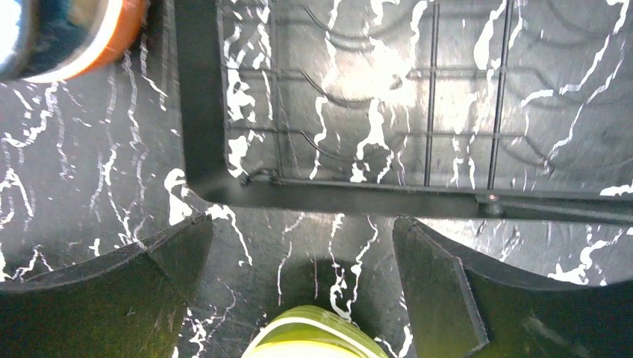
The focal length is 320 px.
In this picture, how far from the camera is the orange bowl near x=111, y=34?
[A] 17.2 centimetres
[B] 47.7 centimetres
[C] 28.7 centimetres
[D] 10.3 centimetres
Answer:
[A] 17.2 centimetres
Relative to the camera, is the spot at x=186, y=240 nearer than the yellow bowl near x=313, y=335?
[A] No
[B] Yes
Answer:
[B] Yes
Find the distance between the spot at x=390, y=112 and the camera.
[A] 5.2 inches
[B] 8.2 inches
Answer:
[B] 8.2 inches
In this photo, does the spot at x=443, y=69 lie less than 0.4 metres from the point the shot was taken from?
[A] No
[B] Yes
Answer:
[B] Yes
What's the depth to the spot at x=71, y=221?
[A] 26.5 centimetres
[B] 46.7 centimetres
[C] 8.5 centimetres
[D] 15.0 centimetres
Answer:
[A] 26.5 centimetres
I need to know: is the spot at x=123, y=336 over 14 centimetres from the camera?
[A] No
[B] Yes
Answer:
[A] No
